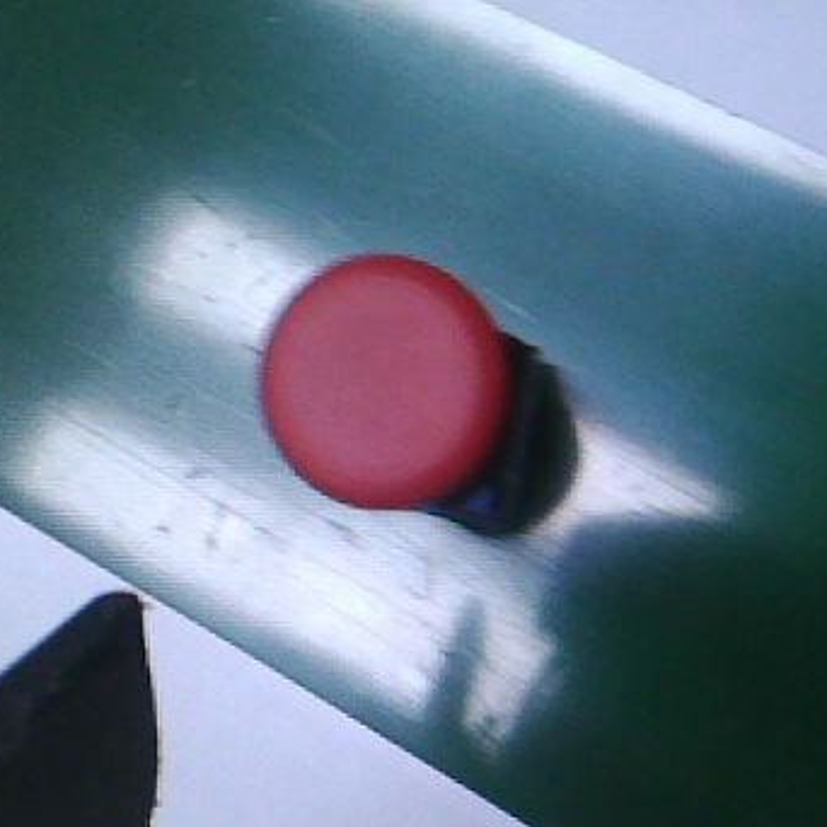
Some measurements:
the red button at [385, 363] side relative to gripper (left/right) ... left
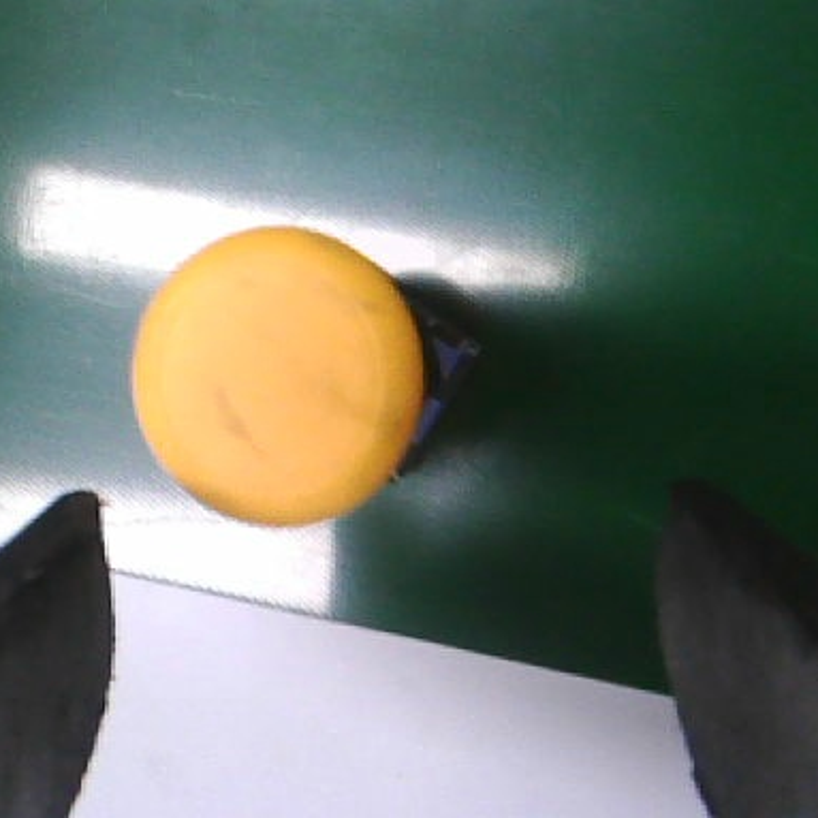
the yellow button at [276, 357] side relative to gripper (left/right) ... left
